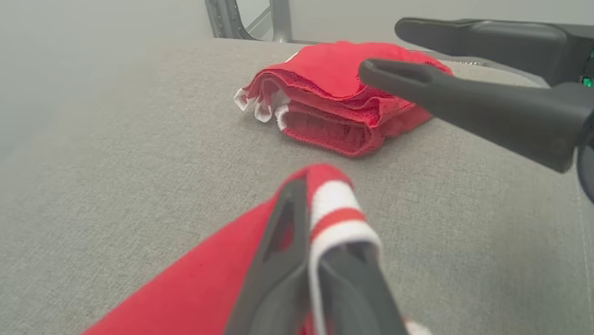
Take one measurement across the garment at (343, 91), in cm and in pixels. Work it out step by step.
Physical span ≈ 13.7 cm
Opposite edges: (268, 67), (428, 118)
Span in pixels = √((428 - 268)² + (118 - 67)²) = 168 px
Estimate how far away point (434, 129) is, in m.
0.38
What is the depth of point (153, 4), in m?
0.89
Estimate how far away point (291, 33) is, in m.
1.11
